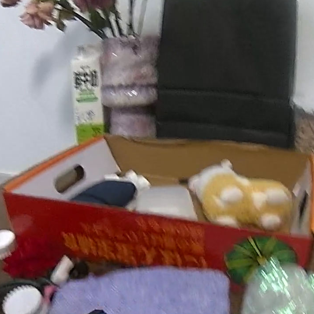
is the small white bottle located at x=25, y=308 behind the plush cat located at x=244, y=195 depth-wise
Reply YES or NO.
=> NO.
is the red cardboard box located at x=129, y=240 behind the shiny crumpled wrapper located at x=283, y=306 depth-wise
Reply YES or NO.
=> YES.
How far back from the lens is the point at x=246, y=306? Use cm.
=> 21.0 cm, roughly.
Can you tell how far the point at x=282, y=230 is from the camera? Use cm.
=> The camera is 35.4 cm from the point at x=282, y=230.
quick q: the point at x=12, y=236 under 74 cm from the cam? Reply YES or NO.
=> YES.
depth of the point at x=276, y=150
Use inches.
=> 17.0 in or so.
